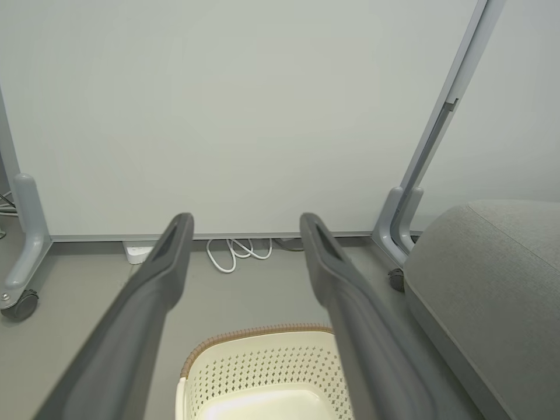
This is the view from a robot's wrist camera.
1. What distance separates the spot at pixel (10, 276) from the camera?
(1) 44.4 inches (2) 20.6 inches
2
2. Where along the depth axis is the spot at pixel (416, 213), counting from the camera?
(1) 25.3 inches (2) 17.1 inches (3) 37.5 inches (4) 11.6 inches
3
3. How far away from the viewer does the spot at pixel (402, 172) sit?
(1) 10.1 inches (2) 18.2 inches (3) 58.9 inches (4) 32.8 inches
4
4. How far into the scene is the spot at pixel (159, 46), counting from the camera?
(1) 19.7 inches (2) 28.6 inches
1
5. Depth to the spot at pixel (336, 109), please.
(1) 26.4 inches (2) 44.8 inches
1
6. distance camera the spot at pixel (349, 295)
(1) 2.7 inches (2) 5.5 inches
1
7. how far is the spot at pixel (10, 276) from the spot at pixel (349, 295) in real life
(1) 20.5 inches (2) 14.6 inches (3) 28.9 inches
3
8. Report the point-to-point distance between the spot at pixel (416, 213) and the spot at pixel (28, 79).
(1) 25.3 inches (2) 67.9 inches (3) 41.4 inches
3
